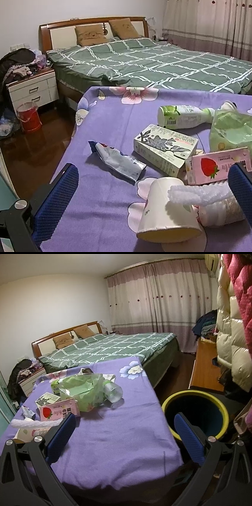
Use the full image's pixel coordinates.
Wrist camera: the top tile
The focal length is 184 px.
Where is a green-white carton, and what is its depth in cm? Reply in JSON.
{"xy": [164, 150], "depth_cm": 33.9}
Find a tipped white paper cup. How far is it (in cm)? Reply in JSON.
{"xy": [167, 213], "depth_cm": 19.9}
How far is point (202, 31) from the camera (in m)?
3.009
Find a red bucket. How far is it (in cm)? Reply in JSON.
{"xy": [28, 115], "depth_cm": 149.3}
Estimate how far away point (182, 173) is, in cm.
32.5
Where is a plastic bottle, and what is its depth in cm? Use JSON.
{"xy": [182, 115], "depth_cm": 42.9}
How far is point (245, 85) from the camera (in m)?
1.395
